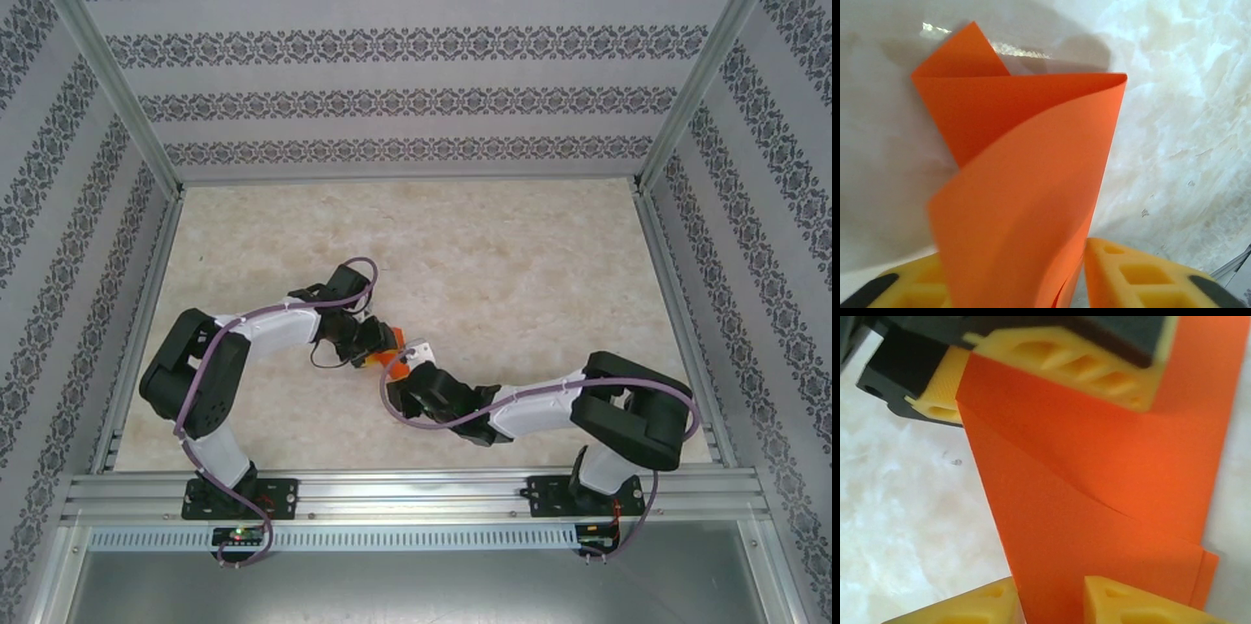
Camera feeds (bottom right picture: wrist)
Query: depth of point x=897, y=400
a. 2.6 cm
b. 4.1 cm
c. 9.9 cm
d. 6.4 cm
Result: c
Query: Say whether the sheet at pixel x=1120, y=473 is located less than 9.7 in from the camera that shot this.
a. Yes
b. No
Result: a
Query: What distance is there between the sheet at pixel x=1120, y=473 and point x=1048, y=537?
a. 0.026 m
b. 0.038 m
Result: b
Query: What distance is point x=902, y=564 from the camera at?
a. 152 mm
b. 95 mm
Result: a
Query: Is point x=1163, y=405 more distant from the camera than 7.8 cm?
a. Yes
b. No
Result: a
